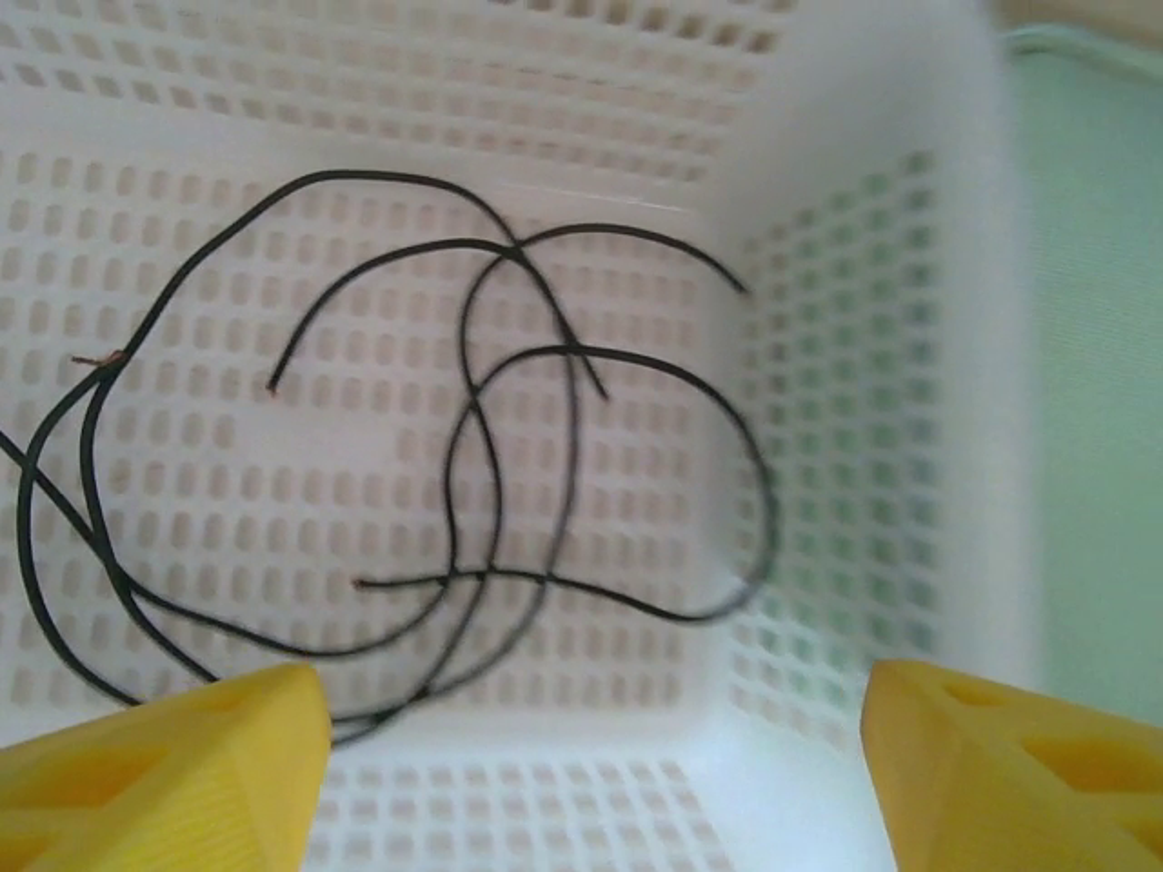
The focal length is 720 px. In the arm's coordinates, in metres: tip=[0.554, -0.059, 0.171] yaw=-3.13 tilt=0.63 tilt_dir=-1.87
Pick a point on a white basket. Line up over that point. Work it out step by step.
White basket: at (822, 140)
Spot straight below the gripper: (499, 606)
Gap right in the picture ≈ 0.088 m
Gap up in the picture ≈ 0.136 m
Picture right, in the arm's axes = (cos(yaw), sin(yaw)) = (cos(-3.13), sin(-3.13)) = (-1.000, -0.012)
Picture up, in the arm's axes = (-sin(yaw), cos(yaw)) = (0.012, -1.000)
Move = gap right × picture right + gap up × picture up = 0.088 × (-1.000, -0.012) + 0.136 × (0.012, -1.000) = (-0.086, -0.137) m
New position = tip + move = (0.554, -0.059) + (-0.086, -0.137) = (0.468, -0.196) m
Distance to move = √((-0.086)² + (-0.137)²) = 0.162 m
Already lined up (within 0.02 m)? 0.162 ≥ 0.02, so no
